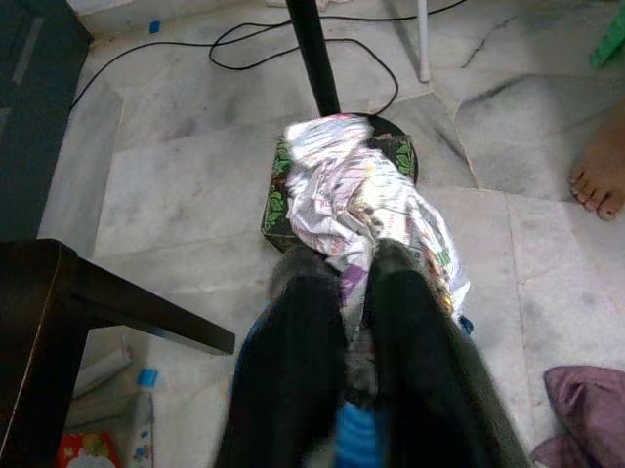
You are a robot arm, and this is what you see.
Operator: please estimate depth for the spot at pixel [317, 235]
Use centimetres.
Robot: I'd estimate 9 cm.
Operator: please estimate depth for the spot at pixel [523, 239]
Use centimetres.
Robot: I'd estimate 70 cm.
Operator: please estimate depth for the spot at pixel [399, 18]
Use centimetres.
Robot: I'd estimate 96 cm.
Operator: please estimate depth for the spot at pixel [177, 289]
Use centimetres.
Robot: I'd estimate 79 cm.
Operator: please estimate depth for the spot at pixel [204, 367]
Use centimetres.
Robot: I'd estimate 72 cm.
